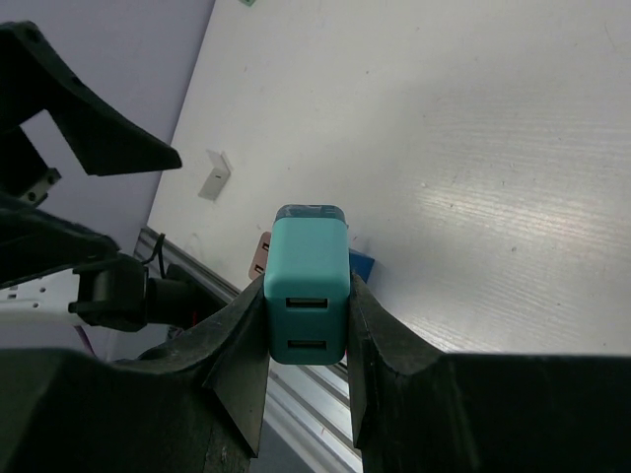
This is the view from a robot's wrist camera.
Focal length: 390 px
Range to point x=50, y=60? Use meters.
Estimated at 0.242 m.
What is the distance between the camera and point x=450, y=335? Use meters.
Its depth is about 0.287 m.
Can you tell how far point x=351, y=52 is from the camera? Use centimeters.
Point x=351, y=52 sits about 43.4 cm away.
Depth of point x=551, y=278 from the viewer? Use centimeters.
About 24.7 cm.
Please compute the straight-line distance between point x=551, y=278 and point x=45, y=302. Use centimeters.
50.8 cm or so.
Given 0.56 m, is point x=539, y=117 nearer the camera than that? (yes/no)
yes
